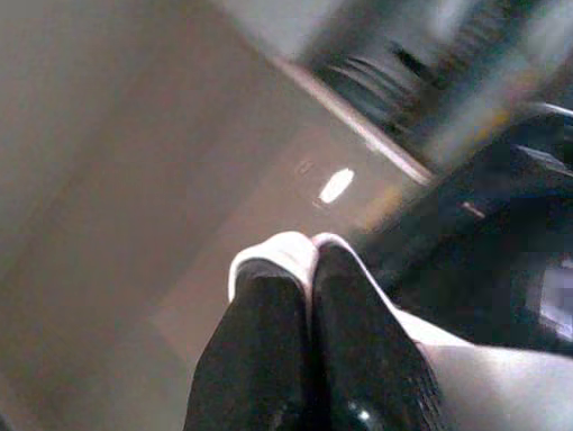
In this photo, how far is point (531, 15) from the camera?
0.97 metres

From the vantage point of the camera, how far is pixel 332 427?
6.0 cm

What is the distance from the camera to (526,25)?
0.97 metres

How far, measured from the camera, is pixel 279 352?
6.3 cm

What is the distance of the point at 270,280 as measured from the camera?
0.08m

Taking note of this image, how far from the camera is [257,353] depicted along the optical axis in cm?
6.2

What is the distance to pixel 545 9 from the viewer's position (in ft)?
3.14

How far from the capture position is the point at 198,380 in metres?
0.06

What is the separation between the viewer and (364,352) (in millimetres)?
63
